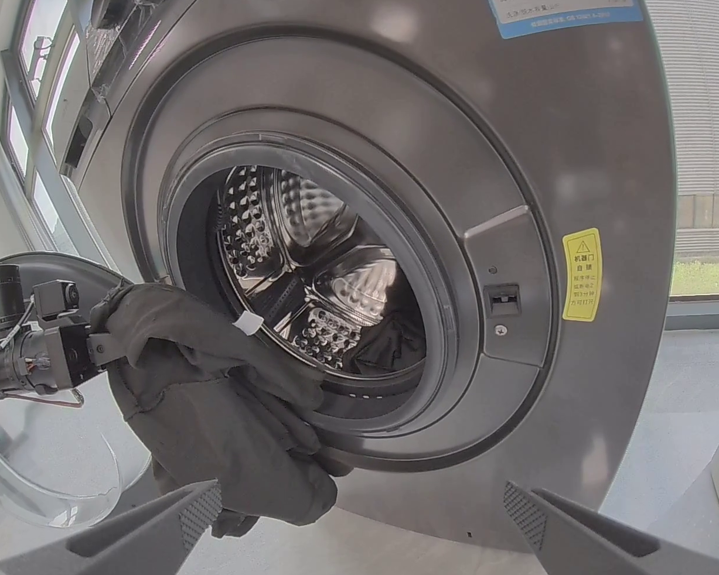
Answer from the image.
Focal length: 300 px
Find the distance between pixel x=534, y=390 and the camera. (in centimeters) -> 18.4 cm
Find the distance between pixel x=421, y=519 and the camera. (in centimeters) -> 36.7 cm
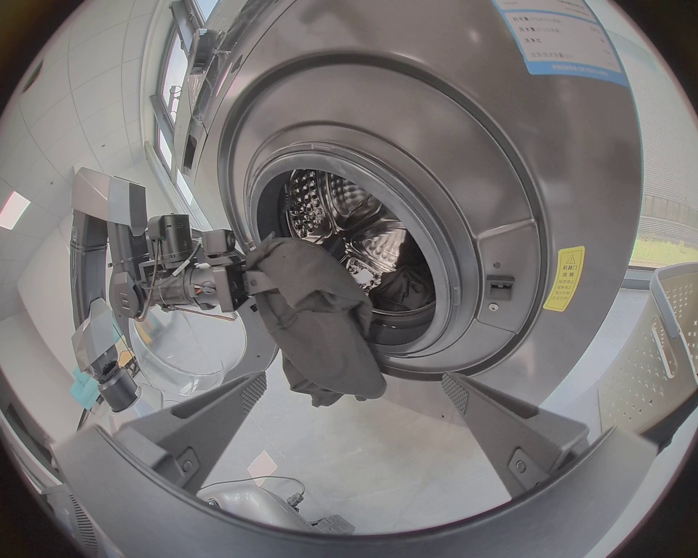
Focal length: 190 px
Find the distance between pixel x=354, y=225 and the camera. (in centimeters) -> 55.1 cm
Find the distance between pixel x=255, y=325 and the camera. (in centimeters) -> 37.6 cm
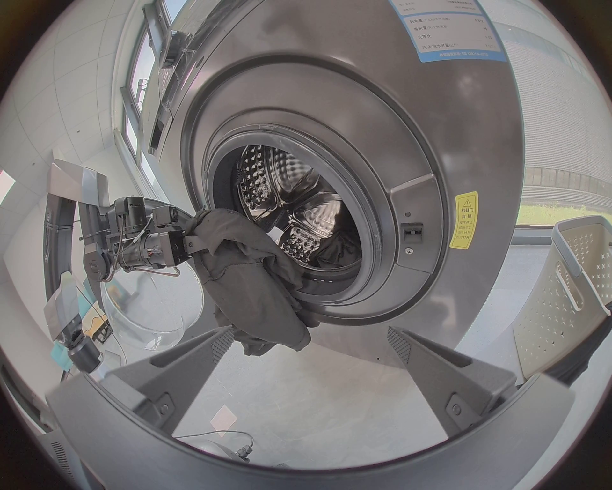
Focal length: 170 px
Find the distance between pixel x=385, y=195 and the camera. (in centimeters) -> 13.4 cm
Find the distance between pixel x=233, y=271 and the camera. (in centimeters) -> 24.3 cm
